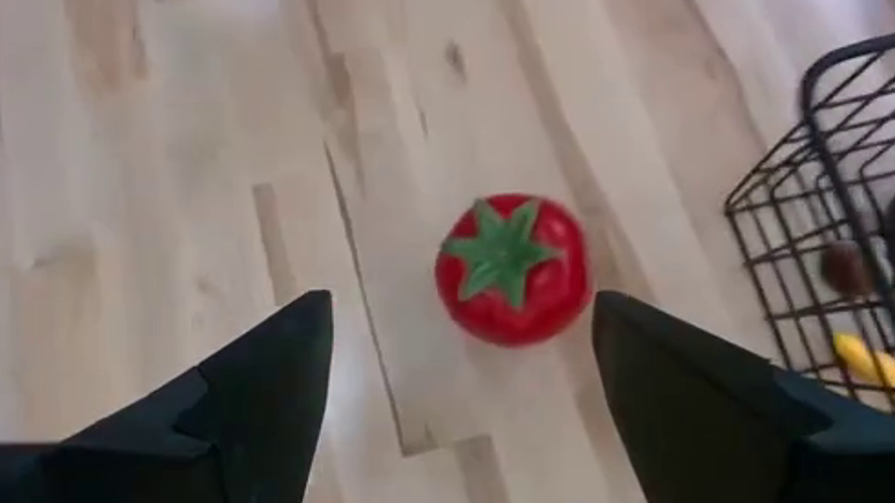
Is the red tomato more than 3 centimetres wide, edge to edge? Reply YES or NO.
YES
